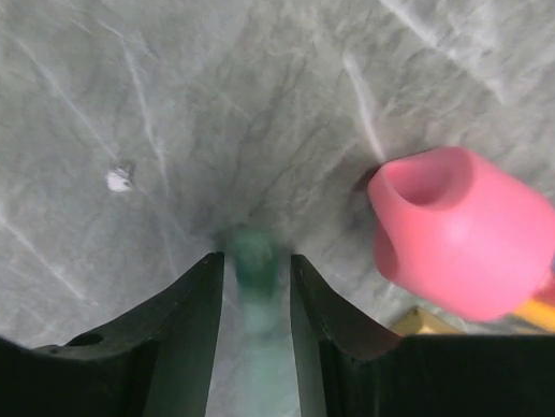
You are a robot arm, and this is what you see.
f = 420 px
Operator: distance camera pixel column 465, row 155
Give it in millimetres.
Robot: 110
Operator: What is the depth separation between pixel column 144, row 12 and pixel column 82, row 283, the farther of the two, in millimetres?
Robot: 49
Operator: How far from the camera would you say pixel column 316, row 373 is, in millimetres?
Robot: 69
